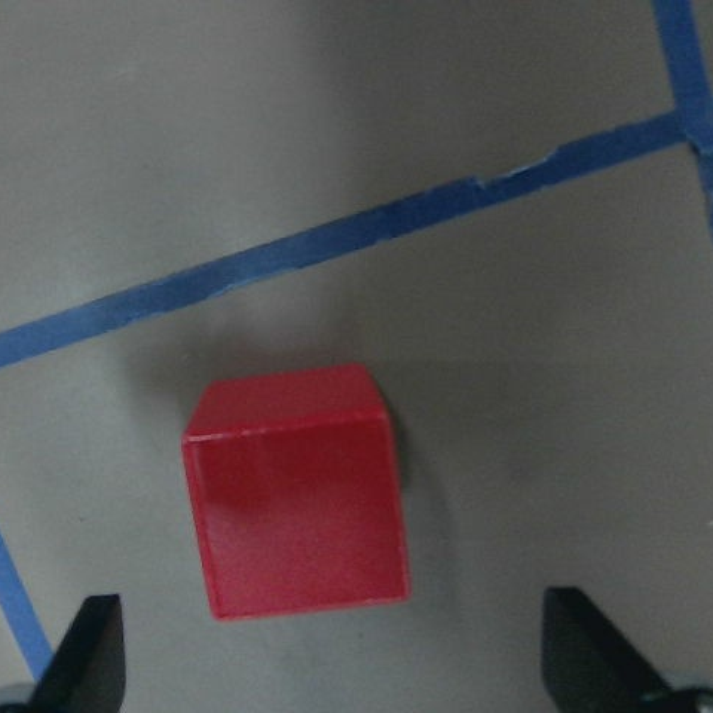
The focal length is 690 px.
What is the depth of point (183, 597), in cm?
22.1
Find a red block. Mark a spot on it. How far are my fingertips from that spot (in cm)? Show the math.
Where the fingertips would meet: at (327, 606), depth ~ 16.0 cm
Red block: at (288, 452), depth ~ 15.9 cm
Ahead = object depth - fingertip depth = 15.9 - 16.0 = -0.1 cm
Right of the fingertips ~ -0.9 cm
Down from the fingertips ~ -3.6 cm
Distance = sqrt(ahead**2 + right**2 + down**2) = sqrt((-0.1)**2 + (-0.9)**2 + (-3.6)**2) = 3.7 cm
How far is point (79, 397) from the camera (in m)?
0.207
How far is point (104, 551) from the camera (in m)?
0.218
